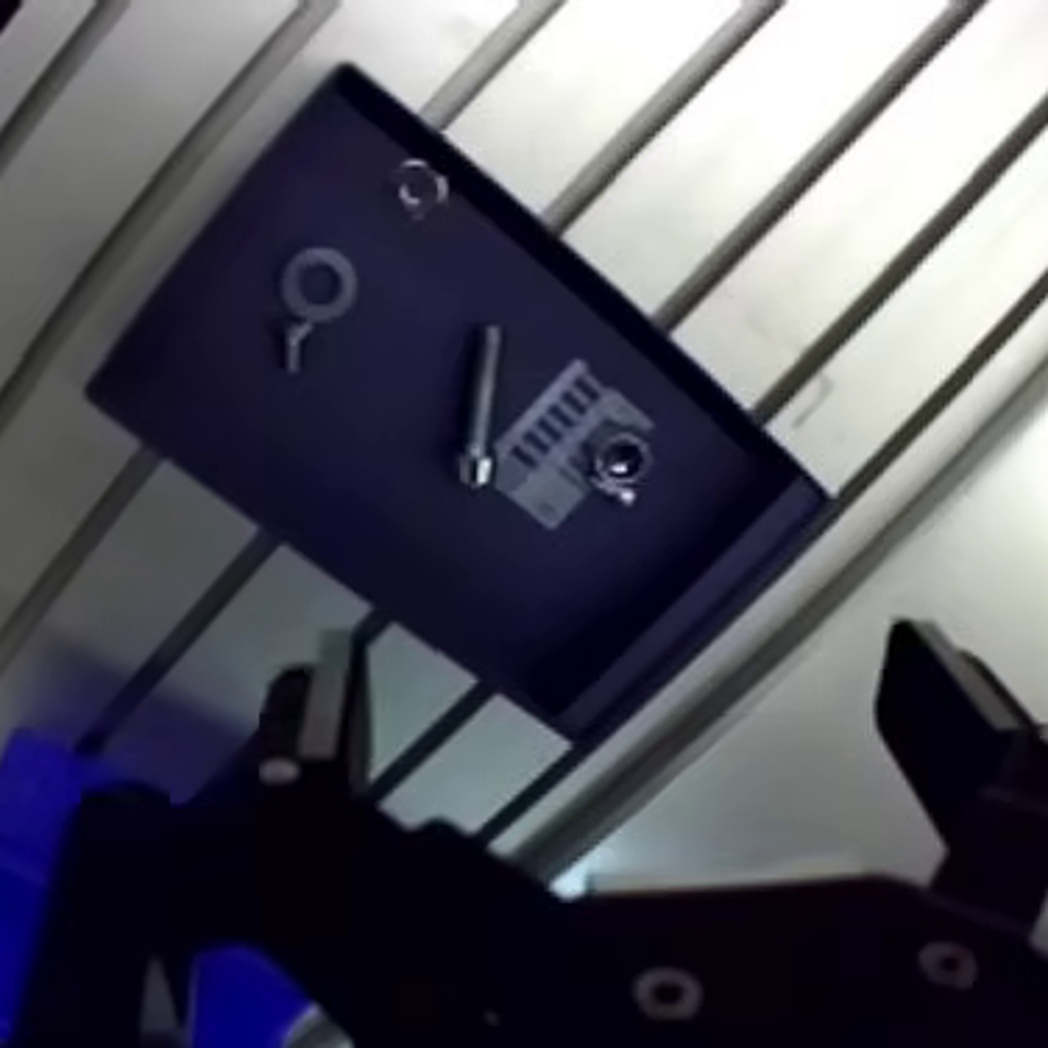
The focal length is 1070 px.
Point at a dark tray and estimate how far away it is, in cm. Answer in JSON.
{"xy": [575, 606], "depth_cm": 37.9}
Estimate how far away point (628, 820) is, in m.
0.417
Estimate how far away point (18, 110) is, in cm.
29.9
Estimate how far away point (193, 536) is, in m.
0.363
